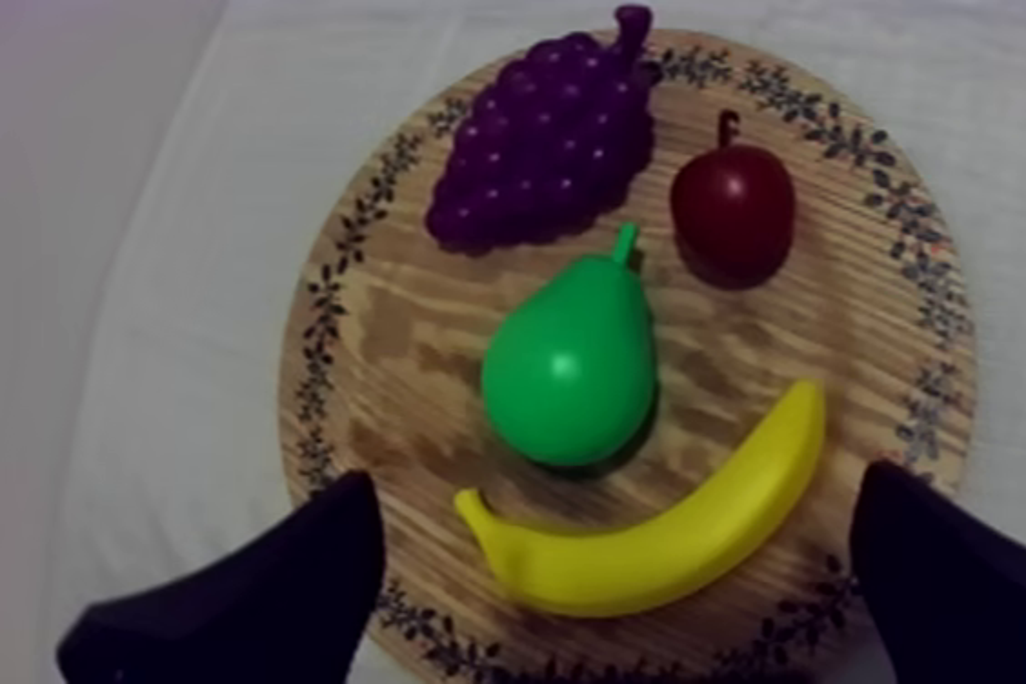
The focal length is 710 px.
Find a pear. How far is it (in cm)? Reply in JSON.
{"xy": [570, 364], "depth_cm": 24.8}
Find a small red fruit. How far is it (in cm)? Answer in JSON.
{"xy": [732, 204], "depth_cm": 25.9}
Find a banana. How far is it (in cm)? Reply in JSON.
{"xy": [666, 528], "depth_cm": 24.9}
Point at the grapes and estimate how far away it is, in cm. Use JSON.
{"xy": [546, 137], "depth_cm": 28.3}
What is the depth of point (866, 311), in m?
0.276
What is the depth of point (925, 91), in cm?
29.4
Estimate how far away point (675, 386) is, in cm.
29.6
